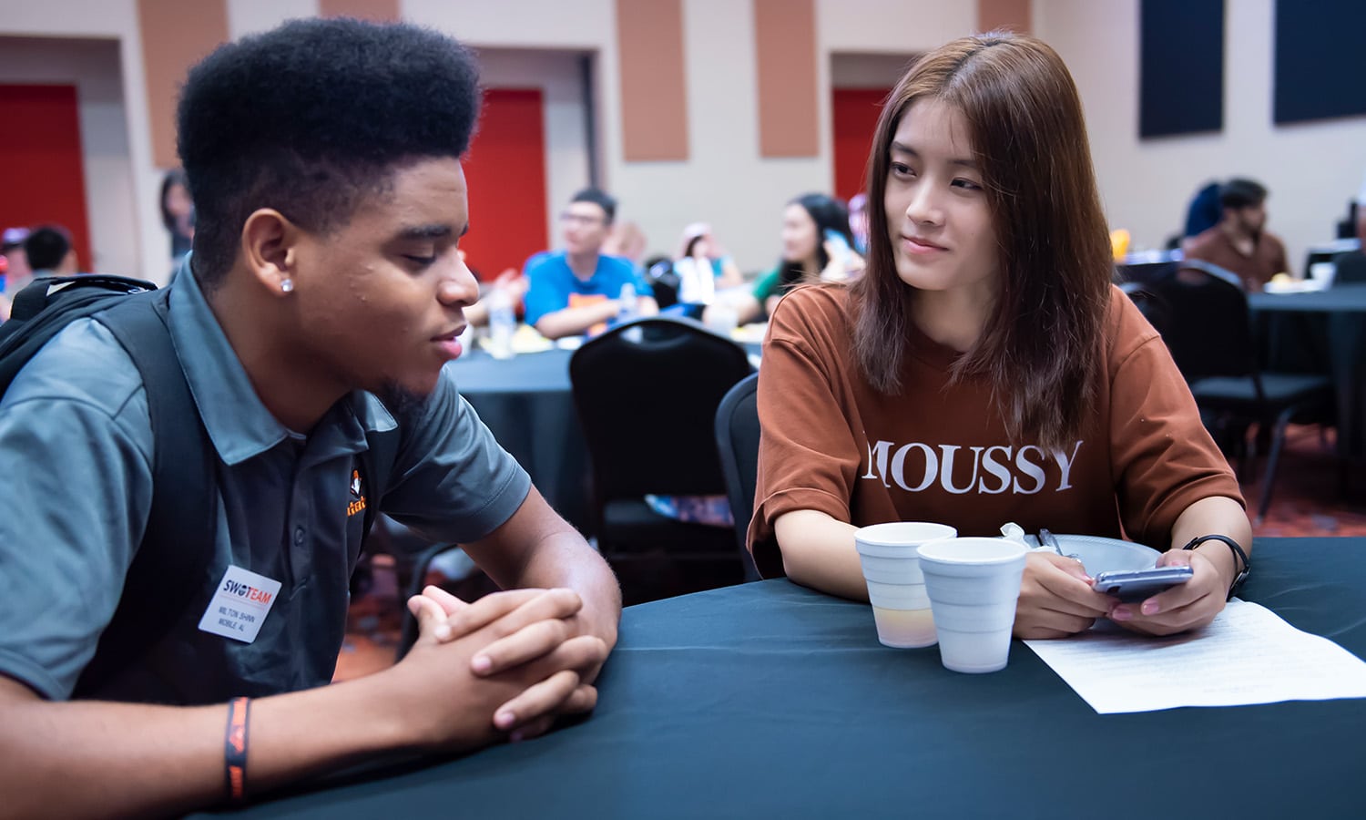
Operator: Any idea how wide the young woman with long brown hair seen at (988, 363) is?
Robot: 35.4 cm
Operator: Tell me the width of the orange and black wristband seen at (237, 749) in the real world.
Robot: 1.3 cm
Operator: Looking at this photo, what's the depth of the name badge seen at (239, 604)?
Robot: 106.3 cm
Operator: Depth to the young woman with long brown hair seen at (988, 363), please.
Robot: 139.4 cm
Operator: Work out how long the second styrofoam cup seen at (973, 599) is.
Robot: 8.8 cm
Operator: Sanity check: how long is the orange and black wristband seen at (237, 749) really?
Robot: 6.0 cm
